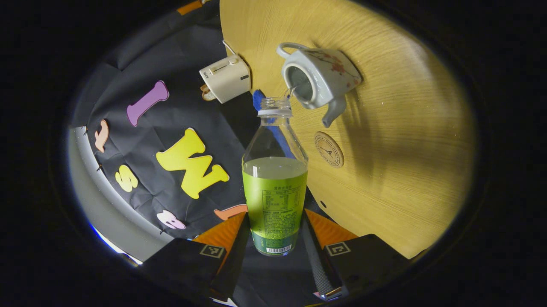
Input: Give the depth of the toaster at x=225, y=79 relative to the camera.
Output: approx. 0.326 metres
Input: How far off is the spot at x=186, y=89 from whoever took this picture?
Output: approx. 0.470 metres
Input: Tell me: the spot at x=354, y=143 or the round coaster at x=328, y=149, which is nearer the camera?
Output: the spot at x=354, y=143
